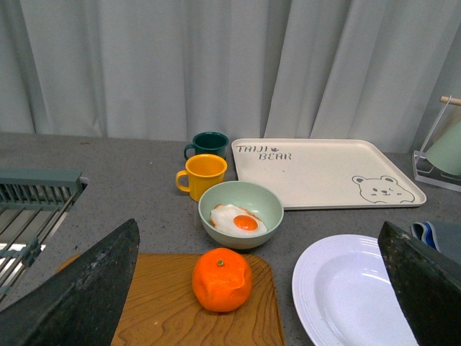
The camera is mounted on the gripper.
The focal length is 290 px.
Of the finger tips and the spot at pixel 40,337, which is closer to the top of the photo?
The finger tips.
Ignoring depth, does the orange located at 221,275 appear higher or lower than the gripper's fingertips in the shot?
Lower.
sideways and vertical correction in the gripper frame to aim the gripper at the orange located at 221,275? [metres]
Left: 0.020 m, down: 0.197 m.
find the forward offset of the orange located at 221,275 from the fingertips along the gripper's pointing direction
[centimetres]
15.1 cm.
